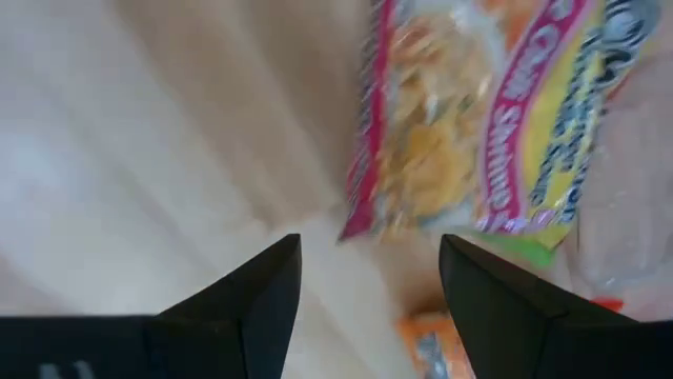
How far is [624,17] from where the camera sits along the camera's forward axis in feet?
0.407

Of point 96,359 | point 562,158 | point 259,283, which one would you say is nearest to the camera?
point 96,359

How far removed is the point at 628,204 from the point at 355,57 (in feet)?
0.626

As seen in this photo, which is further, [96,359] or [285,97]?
[285,97]

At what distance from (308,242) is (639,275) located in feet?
0.777

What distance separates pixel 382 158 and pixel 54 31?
0.468ft

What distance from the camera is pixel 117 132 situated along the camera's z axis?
0.159 metres

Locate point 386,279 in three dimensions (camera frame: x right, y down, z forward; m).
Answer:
(0.029, 0.058, 0.223)

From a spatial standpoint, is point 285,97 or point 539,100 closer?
point 539,100

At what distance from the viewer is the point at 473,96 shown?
0.407 feet

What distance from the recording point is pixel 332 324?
0.242 meters

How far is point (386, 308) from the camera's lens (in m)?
0.238

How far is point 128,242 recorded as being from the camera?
0.629 feet

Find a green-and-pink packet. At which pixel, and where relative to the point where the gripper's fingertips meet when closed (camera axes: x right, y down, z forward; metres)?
(474,125), offset (0.040, -0.044, 0.020)

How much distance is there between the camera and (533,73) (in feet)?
0.404

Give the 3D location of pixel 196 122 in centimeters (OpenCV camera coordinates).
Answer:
(-6.9, -3.3, 16.0)

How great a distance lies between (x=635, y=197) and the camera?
0.204 m

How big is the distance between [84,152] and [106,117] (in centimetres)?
2.3
